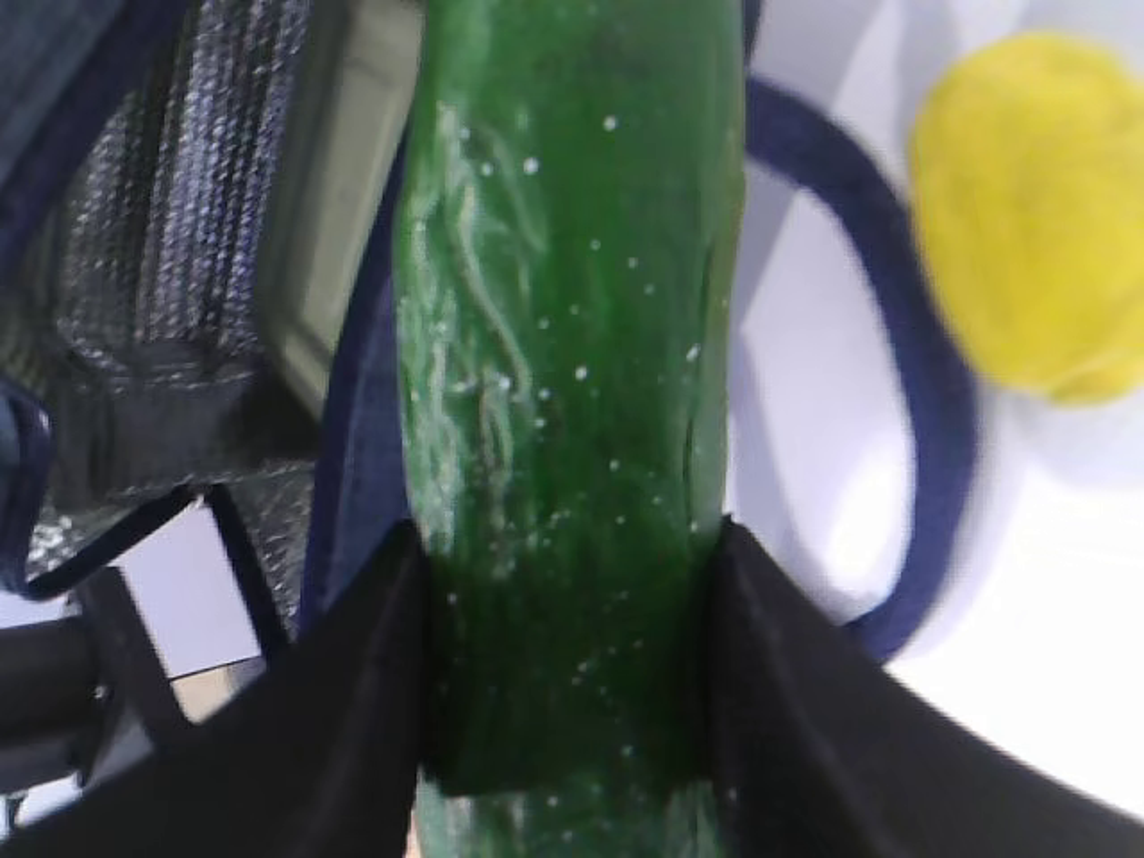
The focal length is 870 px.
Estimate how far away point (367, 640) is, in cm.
8.8
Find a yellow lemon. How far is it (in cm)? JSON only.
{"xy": [1026, 147], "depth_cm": 15.1}
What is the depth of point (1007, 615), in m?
0.20
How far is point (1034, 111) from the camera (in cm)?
15.0
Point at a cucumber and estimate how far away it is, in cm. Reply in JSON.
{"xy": [569, 215], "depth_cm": 8.9}
